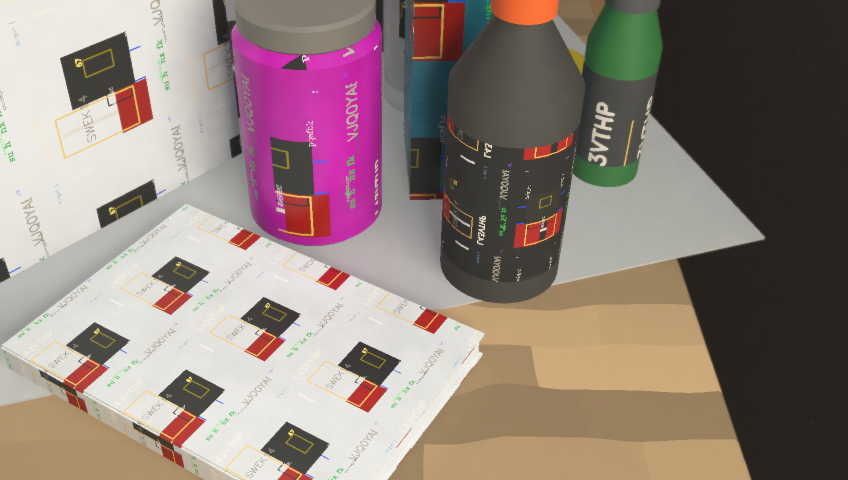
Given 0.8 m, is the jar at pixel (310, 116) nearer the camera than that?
Yes.

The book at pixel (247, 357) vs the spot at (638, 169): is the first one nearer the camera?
Yes.

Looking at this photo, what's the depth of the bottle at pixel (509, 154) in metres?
Approximately 0.452 m.

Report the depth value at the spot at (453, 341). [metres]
Approximately 0.470 m.

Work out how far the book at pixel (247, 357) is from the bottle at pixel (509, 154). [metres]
Approximately 0.154 m.

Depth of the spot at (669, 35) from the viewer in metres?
Approximately 1.377 m.

